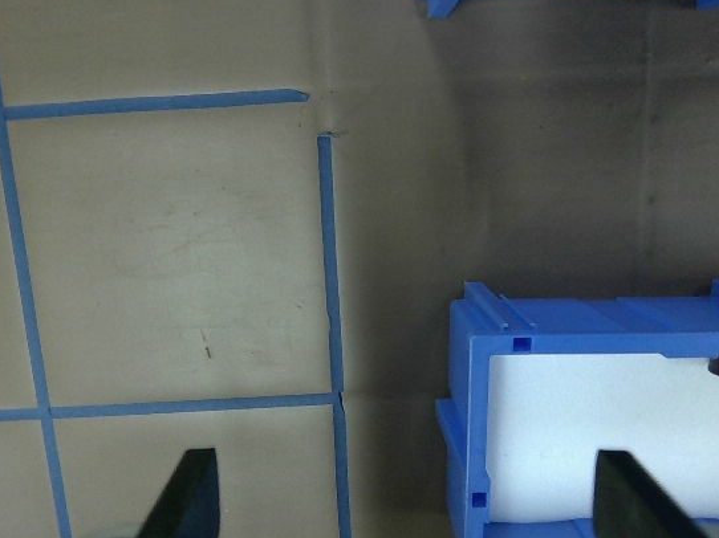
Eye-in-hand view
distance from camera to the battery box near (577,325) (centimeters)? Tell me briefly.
37.7 cm or so.

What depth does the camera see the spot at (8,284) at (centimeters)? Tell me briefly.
47.1 cm, roughly.

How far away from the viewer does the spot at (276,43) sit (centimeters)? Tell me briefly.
Its depth is about 43.8 cm.

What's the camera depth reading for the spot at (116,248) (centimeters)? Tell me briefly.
The spot at (116,248) sits about 46.6 cm away.

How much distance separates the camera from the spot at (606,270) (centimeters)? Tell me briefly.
It's about 47.4 cm away.

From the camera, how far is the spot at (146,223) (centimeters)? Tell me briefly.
Close to 46.3 cm.

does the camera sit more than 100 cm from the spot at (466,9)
no

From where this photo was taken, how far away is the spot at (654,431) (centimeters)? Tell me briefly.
Depth: 47.1 cm.

